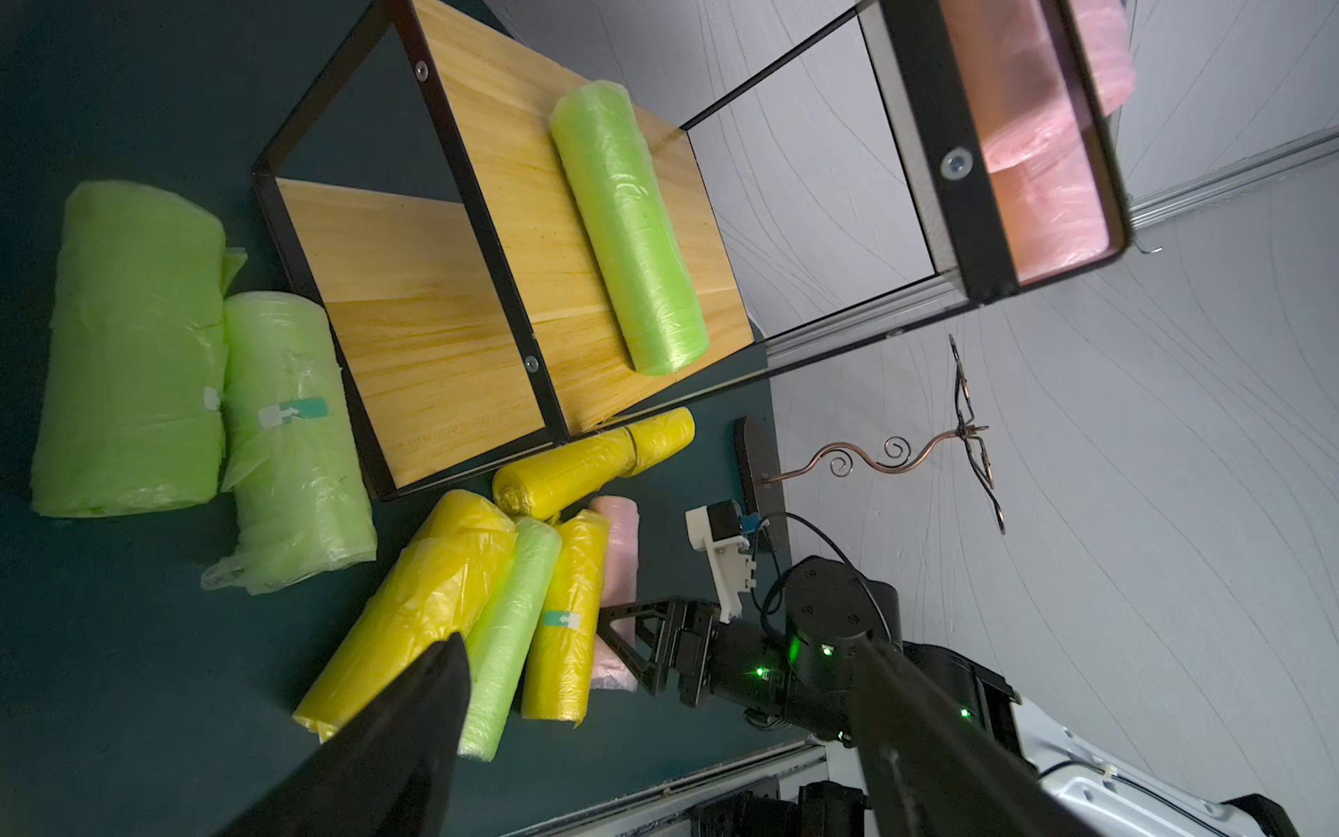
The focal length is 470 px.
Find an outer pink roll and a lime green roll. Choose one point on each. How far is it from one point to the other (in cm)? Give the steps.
Outer pink roll: pixel (611, 675), depth ≈ 37.3 cm
Lime green roll: pixel (593, 123), depth ≈ 23.8 cm
Offset in the image plane ≈ 33.5 cm
Depth offset = 37.3 - 23.8 = 13.5 cm
Total distance = √(offset in the image plane² + depth offset²) = √(33.5² + 13.5²) = 36.1 cm
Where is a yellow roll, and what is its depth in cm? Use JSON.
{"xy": [560, 658], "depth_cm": 34.0}
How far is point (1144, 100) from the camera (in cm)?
61.9
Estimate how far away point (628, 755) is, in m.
0.423
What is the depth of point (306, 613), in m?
0.258
